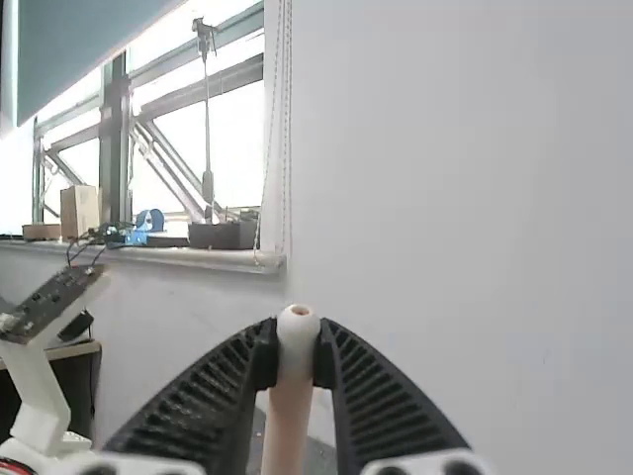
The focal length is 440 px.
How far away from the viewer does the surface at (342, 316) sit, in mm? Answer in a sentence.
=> The camera sees the surface at (342, 316) at a depth of 670 millimetres.
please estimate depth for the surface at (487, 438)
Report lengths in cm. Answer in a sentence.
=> The z-distance from the camera to the surface at (487, 438) is 53.0 centimetres.
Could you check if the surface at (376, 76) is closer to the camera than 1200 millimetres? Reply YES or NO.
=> YES.
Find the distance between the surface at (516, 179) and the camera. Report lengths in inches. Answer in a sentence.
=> The surface at (516, 179) sits 19.8 inches from the camera.
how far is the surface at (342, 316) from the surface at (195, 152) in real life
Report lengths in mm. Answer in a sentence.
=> The surface at (195, 152) and the surface at (342, 316) are 622 millimetres apart.
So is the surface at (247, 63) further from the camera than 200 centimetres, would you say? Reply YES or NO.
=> NO.
